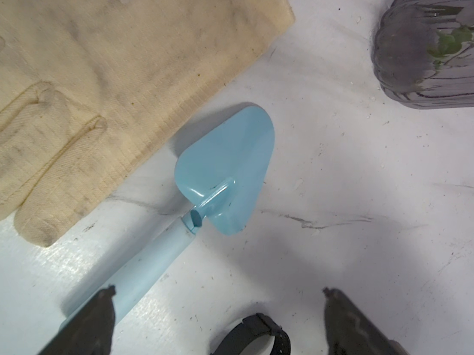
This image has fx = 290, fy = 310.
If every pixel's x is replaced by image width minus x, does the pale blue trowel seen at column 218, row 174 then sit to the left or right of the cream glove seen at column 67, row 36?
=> Left.
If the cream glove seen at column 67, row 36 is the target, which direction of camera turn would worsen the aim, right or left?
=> Right.
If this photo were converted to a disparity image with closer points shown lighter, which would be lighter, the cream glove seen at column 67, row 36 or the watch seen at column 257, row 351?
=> The cream glove.
